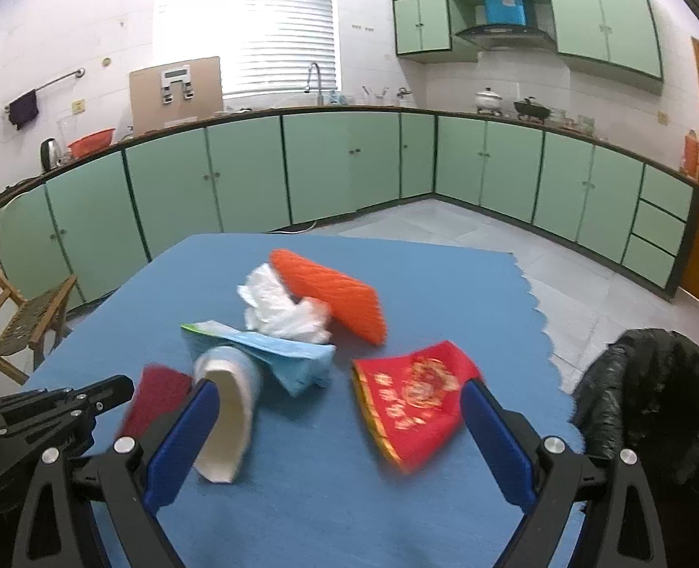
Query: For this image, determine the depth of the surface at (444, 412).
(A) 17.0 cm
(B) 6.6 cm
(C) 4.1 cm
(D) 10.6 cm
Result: A
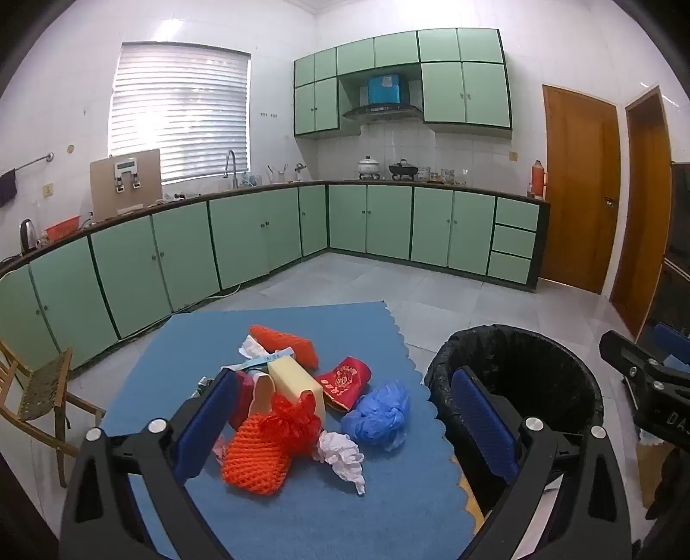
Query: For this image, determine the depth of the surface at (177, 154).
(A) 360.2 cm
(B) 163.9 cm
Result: B
